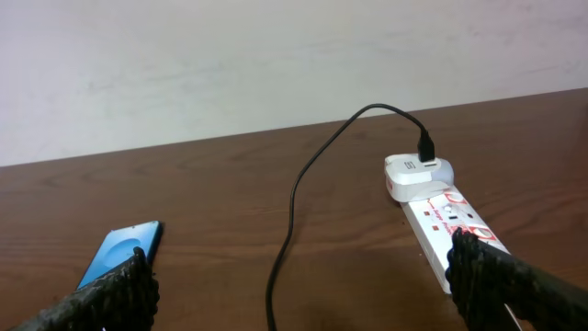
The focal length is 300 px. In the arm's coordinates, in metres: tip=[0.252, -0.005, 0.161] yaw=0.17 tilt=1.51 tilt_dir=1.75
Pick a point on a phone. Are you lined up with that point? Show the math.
Phone: at (141, 234)
Spot straight below the gripper: below the image
Gap right in the image: about -0.217 m
Gap up in the image: about 0.226 m
Image right, in the arm's axes = (cos(yaw), sin(yaw)) = (cos(0.17), sin(0.17)) = (0.986, 0.169)
Image up, in the arm's axes = (-sin(yaw), cos(yaw)) = (-0.169, 0.986)
Move = gap right * image right + gap up * image up = -0.217 * (0.986, 0.169) + 0.226 * (-0.169, 0.986) = (-0.252, 0.186) m
New position = tip + move = (0.252, -0.005) + (-0.252, 0.186) = (0.000, 0.181) m
Length of the move = sqrt((-0.252)^2 + 0.186^2) = 0.313 m
Lined up (within 0.02 m)? 0.313 >= 0.02, so no
